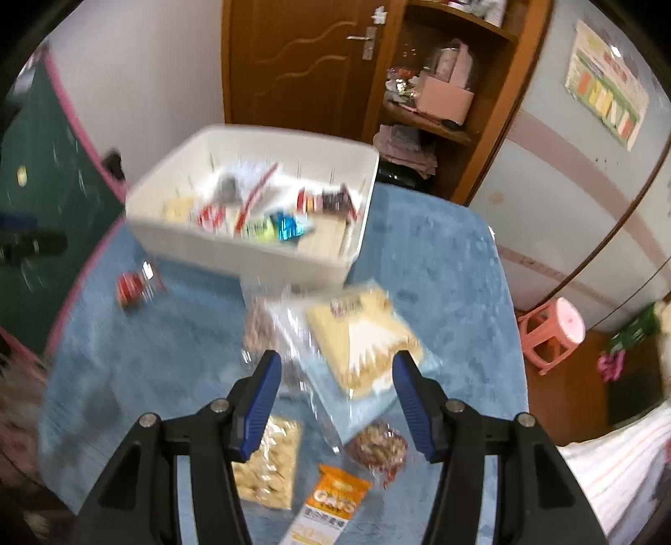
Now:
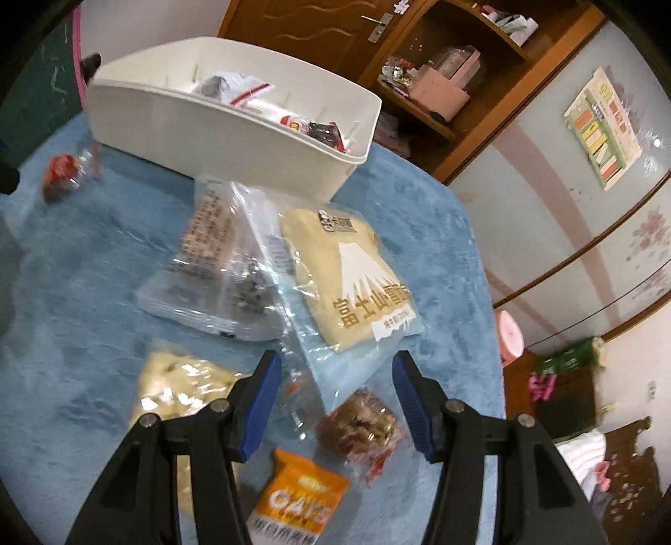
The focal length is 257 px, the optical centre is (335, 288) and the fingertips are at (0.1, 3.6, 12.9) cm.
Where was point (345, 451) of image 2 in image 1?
[367, 464]
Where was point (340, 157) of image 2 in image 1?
[335, 263]
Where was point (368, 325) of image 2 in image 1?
[370, 385]
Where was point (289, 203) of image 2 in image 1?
[307, 303]
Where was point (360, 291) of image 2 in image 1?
[365, 359]
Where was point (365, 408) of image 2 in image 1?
[379, 435]
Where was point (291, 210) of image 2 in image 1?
[309, 310]
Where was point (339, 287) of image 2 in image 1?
[347, 362]
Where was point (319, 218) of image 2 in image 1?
[331, 308]
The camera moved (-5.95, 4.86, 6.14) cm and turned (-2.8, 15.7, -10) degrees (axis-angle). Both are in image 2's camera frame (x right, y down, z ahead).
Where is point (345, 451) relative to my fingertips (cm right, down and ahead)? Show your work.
Match in image 1: (367, 464)
Lens distortion: large, but it has little effect on this depth
Corrected for the turn = (367, 464) rotated by (2.8, -15.7, 10) degrees = (267, 446)
Shift in x = 267 − 345 = -78 px
Pixels from centre = 267 − 335 = -68 px
Depth = (focal length × move right − pixels from centre × move ahead) ÷ shift = (257 × (-5.95) − (-68) × 6.14) ÷ (-78) = (-1529.15 − (-417.52)) ÷ (-78) = -1111.63 ÷ (-78) = 14.3 cm
Right of the camera ≈ 0.6 cm
Down from the camera ≈ 10.7 cm
From the fingertips = (right, down, depth) − fingertips = (0.6, 10.7, 14.3) − (0.1, 3.6, 12.9) = (0.5, 7.1, 1.4) cm
Between the fingers? no
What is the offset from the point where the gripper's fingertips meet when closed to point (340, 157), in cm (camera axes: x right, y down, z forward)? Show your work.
Match in image 1: (335, 263)
Lens distortion: too large to triangulate
Depth by eye ≈ 15.4 cm
Right of the camera ≈ 0.3 cm
Down from the camera ≈ -8.6 cm
From the fingertips = (right, down, depth) − fingertips = (0.3, -8.6, 15.4) − (0.1, 3.6, 12.9) = (0.2, -12.2, 2.5) cm
Between the fingers? no
